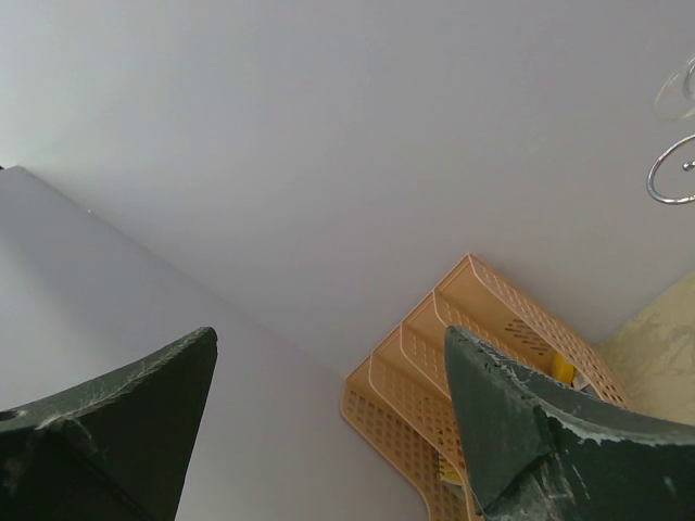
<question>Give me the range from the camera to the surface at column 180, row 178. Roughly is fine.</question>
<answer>about 25 inches</answer>
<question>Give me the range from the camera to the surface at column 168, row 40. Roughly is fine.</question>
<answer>about 22 inches</answer>
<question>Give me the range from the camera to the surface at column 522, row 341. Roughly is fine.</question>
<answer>about 27 inches</answer>
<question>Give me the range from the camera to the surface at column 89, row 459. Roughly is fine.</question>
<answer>about 3 inches</answer>
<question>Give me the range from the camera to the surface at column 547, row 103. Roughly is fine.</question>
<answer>about 22 inches</answer>
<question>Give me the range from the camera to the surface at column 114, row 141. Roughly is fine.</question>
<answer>about 25 inches</answer>
